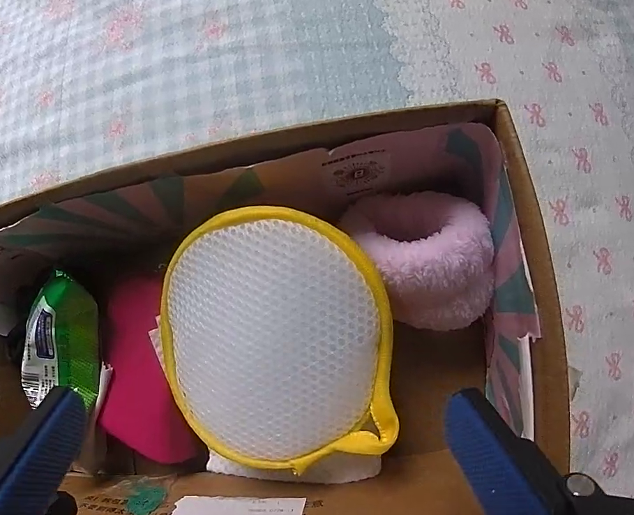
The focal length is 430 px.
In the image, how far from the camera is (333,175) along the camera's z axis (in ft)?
0.534

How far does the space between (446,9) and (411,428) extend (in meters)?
0.238

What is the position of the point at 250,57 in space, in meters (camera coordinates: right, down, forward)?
(-0.038, -0.124, 0.242)

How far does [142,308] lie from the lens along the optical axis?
0.638ft

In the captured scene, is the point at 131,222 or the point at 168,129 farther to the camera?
the point at 168,129

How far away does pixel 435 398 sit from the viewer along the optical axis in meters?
0.197

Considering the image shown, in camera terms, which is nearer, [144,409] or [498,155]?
[498,155]

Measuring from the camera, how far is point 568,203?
0.661 ft

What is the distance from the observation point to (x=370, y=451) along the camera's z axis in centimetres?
15.3

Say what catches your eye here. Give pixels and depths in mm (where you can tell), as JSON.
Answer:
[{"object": "pink fluffy ring", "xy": [428, 263]}, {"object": "yellow-rimmed white mesh pouch", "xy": [275, 331]}, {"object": "magenta cloth", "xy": [138, 361], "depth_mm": 190}]

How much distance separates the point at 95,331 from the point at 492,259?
0.642ft

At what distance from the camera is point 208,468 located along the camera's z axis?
0.198 metres

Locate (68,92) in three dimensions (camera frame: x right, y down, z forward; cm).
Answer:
(-18.5, -12.9, 26.7)

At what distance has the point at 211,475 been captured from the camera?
194 mm

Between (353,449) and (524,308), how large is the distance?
0.083 metres

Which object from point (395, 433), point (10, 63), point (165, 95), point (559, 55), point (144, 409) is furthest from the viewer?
point (10, 63)

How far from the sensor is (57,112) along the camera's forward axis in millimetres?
267

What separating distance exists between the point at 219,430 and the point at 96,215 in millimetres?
110
